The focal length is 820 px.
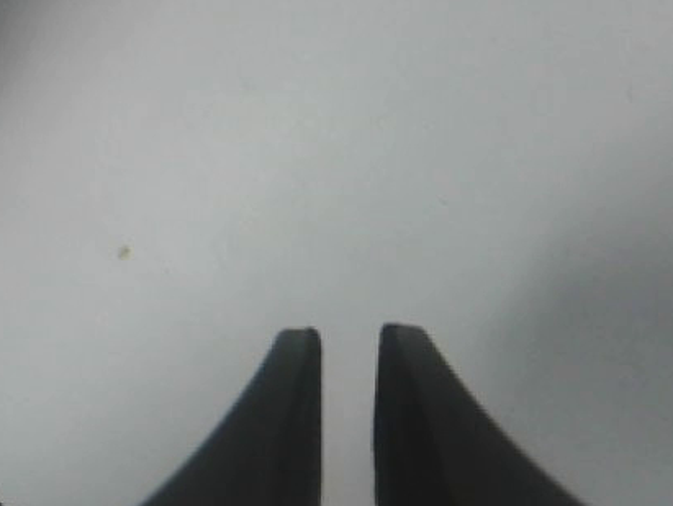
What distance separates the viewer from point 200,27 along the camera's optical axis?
0.824 ft

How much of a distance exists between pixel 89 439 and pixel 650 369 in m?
0.171

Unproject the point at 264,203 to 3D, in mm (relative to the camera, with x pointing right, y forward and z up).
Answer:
(-22, 250, 15)

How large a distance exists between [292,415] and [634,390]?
0.543 feet

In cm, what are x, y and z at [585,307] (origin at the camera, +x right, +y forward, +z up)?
(7.0, 23.3, -1.5)

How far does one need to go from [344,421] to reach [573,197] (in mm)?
94

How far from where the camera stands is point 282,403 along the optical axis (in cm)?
9.5

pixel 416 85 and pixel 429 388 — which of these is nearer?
pixel 429 388

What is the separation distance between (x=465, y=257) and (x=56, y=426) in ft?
0.462

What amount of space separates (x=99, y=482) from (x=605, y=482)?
152 millimetres

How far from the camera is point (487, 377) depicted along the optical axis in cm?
23.9

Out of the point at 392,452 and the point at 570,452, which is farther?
the point at 570,452

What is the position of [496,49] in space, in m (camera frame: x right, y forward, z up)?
(0.047, 0.233, 0.059)

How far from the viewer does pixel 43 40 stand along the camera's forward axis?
0.263 m

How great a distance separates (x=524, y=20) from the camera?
231 mm

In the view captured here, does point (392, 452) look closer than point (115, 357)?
Yes

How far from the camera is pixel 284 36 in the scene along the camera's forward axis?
24.6 centimetres

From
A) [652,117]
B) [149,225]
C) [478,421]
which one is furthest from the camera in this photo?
[149,225]

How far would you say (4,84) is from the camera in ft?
0.873

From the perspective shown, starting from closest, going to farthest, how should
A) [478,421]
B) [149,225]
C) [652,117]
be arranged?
[478,421]
[652,117]
[149,225]

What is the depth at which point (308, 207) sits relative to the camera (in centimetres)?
24.7

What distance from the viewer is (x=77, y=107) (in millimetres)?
261
